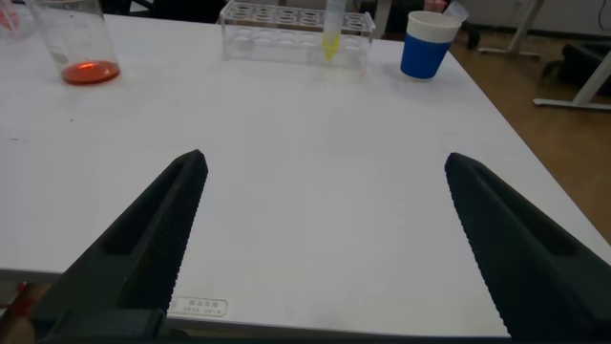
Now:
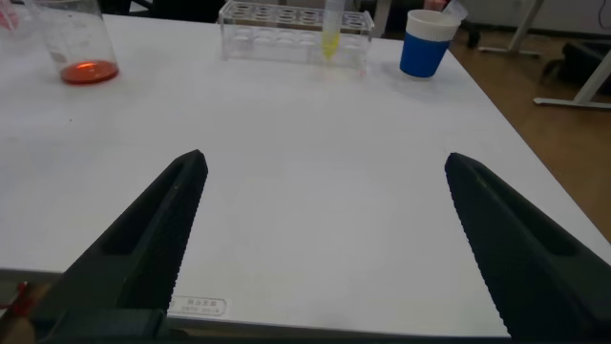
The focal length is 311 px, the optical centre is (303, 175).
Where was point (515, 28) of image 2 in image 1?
[514, 29]
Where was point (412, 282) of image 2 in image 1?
[413, 283]
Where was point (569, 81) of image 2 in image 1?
[569, 82]
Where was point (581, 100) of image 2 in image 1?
[581, 101]
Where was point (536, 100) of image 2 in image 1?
[535, 101]
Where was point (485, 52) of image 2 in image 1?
[485, 53]
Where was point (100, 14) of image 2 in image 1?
[101, 15]
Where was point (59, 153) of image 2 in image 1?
[60, 153]
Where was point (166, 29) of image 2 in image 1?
[167, 29]
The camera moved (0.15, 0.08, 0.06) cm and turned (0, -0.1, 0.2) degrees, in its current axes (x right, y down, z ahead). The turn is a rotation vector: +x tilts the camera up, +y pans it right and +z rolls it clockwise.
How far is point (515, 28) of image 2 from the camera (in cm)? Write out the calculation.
Same point in image 1: (514, 29)
Lens distortion: small
Without the rotation = (514, 29) rotated by (0, 0.1, -0.2) degrees = (514, 28)
Disparity in x = 514 - 515 = -1 px, too small to triangulate
Estimated depth ≈ 323.0 cm
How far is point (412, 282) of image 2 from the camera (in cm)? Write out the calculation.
Same point in image 1: (413, 283)
Lens distortion: small
Without the rotation = (413, 283) rotated by (0, 0.1, -0.2) degrees = (414, 283)
Disparity in x = 414 - 412 = 2 px, too small to triangulate
Estimated depth ≈ 24.0 cm
